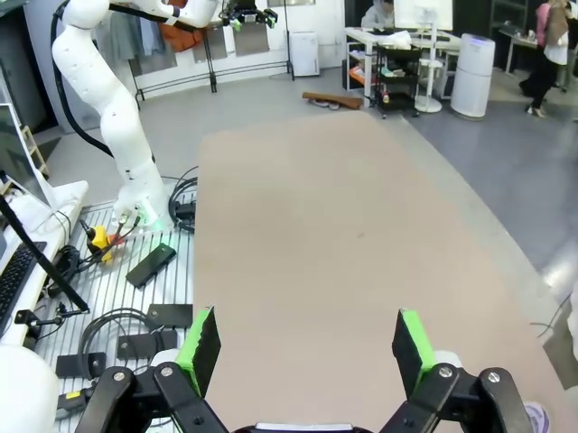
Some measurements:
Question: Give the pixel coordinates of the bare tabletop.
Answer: x=343, y=244

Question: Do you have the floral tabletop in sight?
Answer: no

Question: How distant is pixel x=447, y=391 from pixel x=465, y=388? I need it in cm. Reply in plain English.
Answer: Around 0.9 centimeters.

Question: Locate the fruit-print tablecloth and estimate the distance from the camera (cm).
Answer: I can't spot any fruit-print tablecloth.

